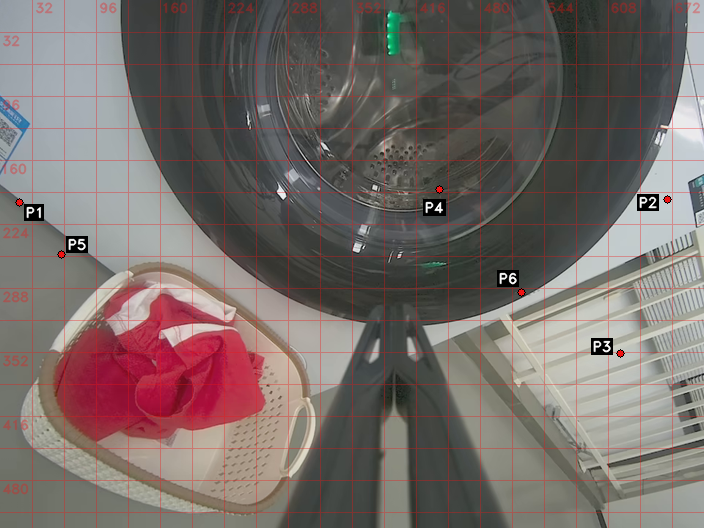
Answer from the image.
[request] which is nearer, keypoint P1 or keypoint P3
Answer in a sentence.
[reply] Weighing keypoint P1 against keypoint P3 for camera distance, the nearer is keypoint P1.
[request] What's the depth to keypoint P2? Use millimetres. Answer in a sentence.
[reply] The estimated depth of keypoint P2 from the camera is 362 mm.
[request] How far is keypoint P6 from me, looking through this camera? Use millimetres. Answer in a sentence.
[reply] In this image, the depth of keypoint P6 is roughly 417 mm.
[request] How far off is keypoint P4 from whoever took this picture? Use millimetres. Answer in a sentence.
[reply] As far as I can tell, keypoint P4 is 444 mm from the camera.
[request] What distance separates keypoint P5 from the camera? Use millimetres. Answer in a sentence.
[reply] Keypoint P5 sits 489 mm from the camera.
